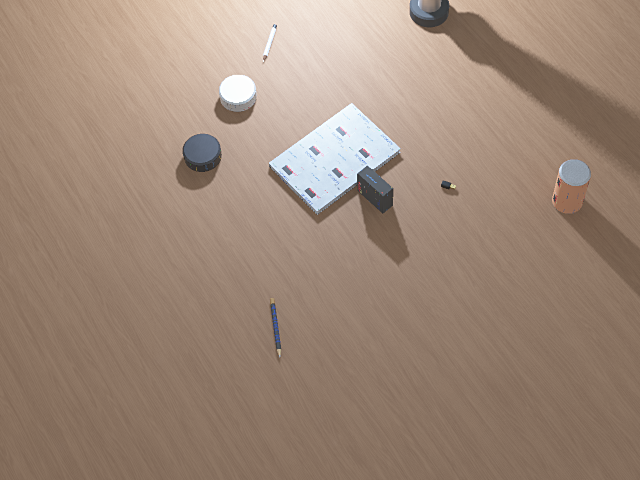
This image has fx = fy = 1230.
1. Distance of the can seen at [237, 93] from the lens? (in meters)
2.79
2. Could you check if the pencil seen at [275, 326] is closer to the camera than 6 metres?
Yes
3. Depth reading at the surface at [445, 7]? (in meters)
2.89
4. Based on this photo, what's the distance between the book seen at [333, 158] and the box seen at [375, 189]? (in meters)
0.16
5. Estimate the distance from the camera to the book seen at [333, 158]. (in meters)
2.72
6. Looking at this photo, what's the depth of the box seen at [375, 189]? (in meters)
2.61
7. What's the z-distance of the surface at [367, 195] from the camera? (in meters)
2.67
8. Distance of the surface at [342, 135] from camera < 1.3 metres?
No
